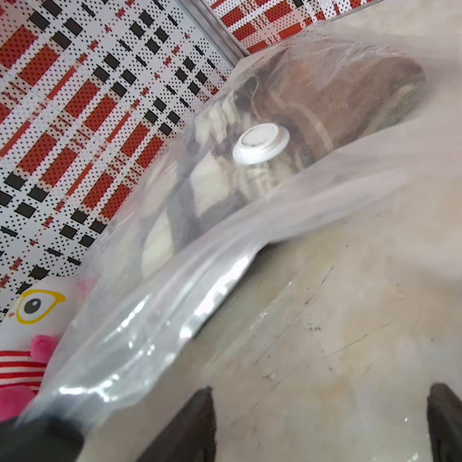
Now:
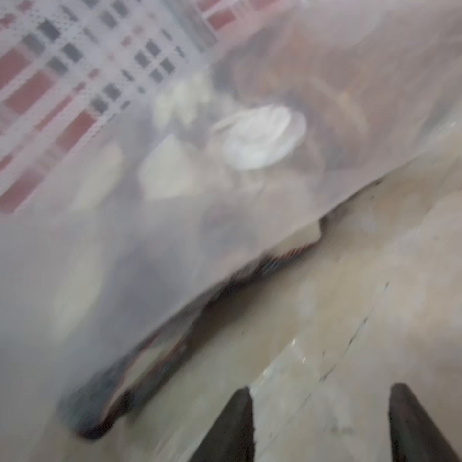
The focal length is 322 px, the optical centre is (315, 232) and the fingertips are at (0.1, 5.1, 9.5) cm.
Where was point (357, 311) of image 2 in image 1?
[328, 263]
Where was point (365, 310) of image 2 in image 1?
[332, 262]
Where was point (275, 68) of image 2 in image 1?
[278, 96]
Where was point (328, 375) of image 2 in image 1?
[309, 300]
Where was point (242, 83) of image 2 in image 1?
[257, 107]
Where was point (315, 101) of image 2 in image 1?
[301, 123]
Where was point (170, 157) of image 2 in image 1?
[208, 167]
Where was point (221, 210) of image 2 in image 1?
[242, 197]
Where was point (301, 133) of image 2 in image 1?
[287, 139]
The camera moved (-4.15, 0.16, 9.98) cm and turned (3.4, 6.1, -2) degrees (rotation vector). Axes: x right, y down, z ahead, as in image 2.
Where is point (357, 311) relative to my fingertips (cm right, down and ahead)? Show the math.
In image 1: (328, 263)
Lens distortion: small
With the camera's turn undone = (328, 263) rotated by (-3.4, -6.1, 2) degrees = (292, 282)
Disparity in x = 292 - 357 = -65 px
Pixels from centre = 292 - 315 = -23 px
Depth = (focal length × move right - pixels from centre × move ahead) / disparity = (322 × (-4.15) - (-23) × 9.98) / (-65) = (-1336.3 - (-229.54)) / (-65) = -1106.76 / (-65) = 17.0 cm
Right of the camera ≈ 2.2 cm
Down from the camera ≈ 3.9 cm
Offset = (right, down, depth) - fingertips = (2.2, 3.9, 17.0) - (0.1, 5.1, 9.5) = (2.1, -1.2, 7.5) cm
Between the fingers? no
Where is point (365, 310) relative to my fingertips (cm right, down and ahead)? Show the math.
In image 1: (332, 262)
Lens distortion: small
With the camera's turn undone = (332, 262) rotated by (-3.4, -6.1, 2) degrees = (296, 281)
Disparity in x = 296 - 365 = -69 px
Pixels from centre = 296 - 315 = -19 px
Depth = (focal length × move right - pixels from centre × move ahead) / disparity = (322 × (-4.15) - (-19) × 9.98) / (-69) = (-1336.3 - (-189.62)) / (-69) = -1146.68 / (-69) = 16.6 cm
Right of the camera ≈ 2.6 cm
Down from the camera ≈ 3.8 cm
Offset = (right, down, depth) - fingertips = (2.6, 3.8, 16.6) - (0.1, 5.1, 9.5) = (2.5, -1.3, 7.1) cm
Between the fingers? no
